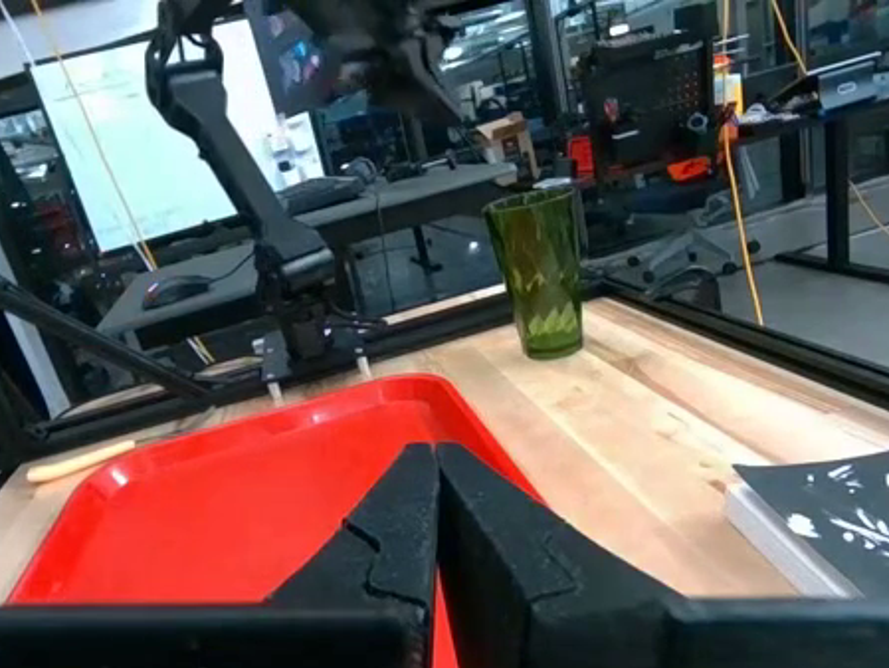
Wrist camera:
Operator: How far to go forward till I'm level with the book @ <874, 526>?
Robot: roughly 162 mm
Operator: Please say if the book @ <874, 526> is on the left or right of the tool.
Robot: right
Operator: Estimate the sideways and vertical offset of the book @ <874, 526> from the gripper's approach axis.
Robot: 227 mm right / 126 mm down
